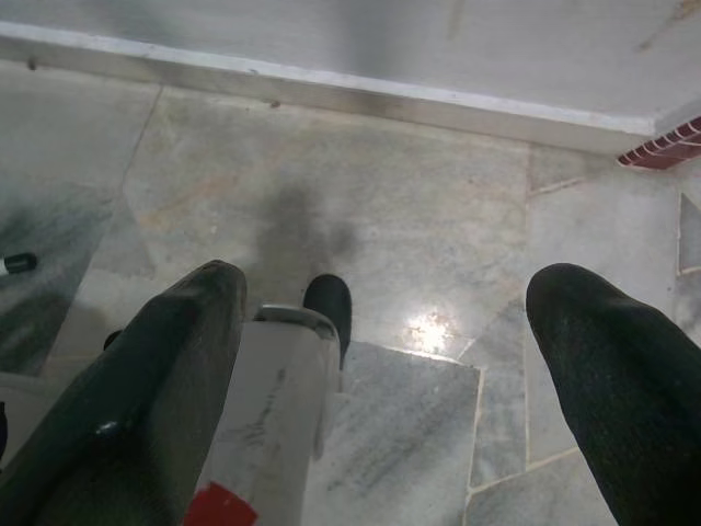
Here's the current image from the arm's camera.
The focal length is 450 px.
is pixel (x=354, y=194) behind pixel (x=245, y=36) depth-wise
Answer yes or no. Yes.
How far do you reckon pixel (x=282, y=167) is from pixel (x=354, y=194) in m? 0.114 m.
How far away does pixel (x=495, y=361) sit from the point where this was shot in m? 0.613 m.
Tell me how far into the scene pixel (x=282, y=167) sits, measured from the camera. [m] 0.651 m.
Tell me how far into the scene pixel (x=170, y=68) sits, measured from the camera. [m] 0.613 m.
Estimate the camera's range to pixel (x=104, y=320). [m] 0.653 m.
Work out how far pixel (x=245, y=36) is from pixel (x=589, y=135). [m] 0.445 m.
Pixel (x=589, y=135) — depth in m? 0.569 m.
